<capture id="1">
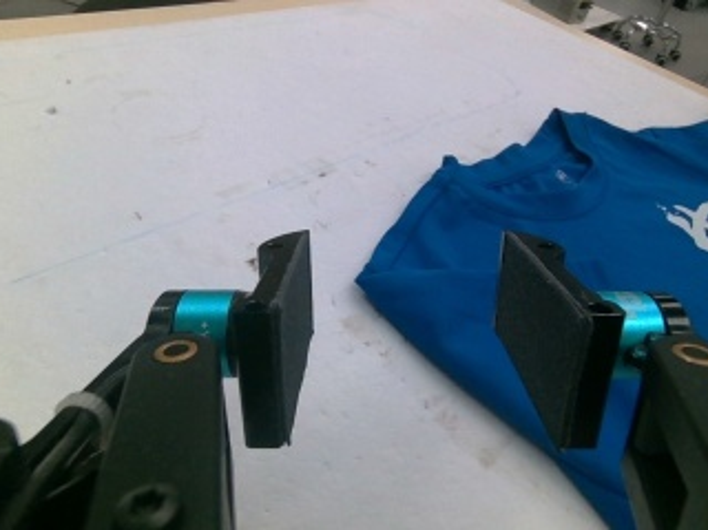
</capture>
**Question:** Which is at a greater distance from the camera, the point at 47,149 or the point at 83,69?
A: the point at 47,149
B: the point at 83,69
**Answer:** B

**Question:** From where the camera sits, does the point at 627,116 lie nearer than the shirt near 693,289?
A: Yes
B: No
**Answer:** B

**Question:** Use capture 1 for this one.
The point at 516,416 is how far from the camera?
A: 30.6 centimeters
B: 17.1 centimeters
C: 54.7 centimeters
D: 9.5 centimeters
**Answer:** B

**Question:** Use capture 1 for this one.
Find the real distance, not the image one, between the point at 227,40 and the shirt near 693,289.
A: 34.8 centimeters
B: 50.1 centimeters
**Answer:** A

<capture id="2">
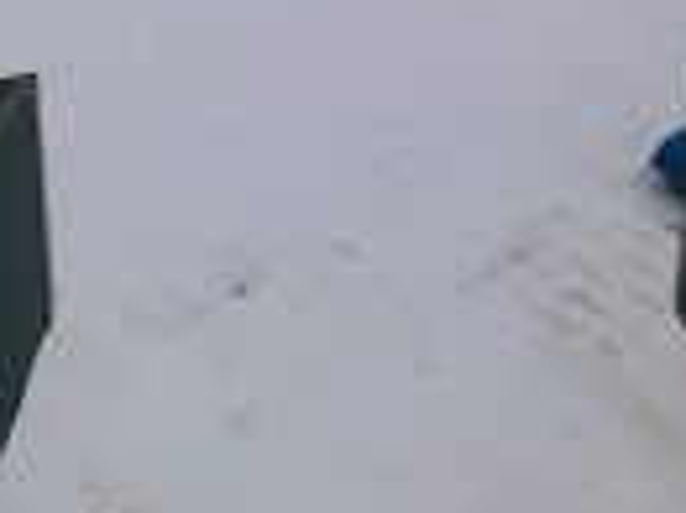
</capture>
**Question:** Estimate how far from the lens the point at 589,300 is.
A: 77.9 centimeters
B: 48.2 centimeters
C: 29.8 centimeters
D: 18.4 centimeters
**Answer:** C

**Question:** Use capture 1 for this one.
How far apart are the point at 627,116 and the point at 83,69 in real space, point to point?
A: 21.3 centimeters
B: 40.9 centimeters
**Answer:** B

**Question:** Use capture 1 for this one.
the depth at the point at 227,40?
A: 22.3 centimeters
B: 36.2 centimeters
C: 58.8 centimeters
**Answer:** B

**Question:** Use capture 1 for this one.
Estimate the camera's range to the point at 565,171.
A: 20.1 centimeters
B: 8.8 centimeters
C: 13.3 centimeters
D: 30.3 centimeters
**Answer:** D

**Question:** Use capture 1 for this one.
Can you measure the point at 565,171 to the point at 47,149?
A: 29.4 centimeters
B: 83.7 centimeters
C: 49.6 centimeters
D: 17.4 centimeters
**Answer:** A

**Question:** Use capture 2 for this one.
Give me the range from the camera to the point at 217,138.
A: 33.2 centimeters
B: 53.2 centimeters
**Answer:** A

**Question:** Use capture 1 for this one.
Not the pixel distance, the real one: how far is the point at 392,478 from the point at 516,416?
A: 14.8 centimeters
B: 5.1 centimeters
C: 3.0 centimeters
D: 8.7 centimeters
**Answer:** B

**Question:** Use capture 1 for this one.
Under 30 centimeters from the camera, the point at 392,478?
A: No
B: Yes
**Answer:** B

